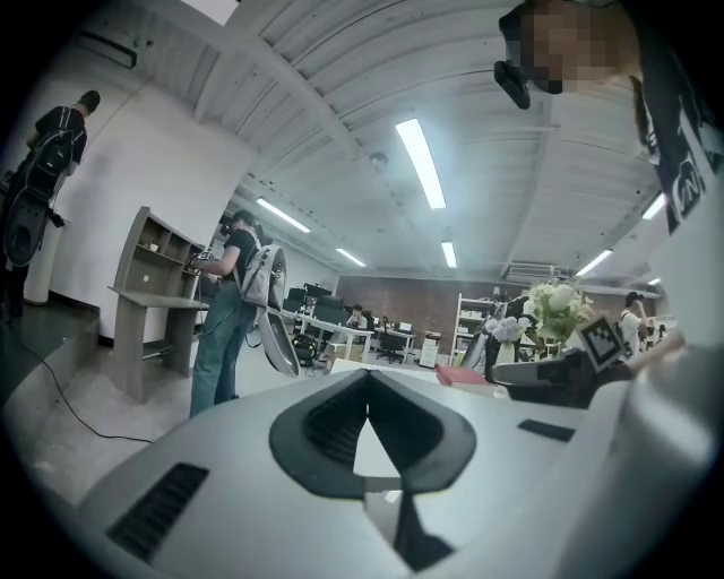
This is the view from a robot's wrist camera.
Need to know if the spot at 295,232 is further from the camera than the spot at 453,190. yes
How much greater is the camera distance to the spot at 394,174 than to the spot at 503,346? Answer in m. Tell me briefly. Something like 1.54 m.
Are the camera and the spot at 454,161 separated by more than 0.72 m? yes
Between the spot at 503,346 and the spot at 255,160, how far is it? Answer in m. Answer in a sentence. I'd say 3.57 m.
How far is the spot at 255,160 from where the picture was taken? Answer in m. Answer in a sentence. I'd estimate 2.04 m.
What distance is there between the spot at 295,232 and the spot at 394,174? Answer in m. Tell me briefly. Around 3.25 m, point to point.
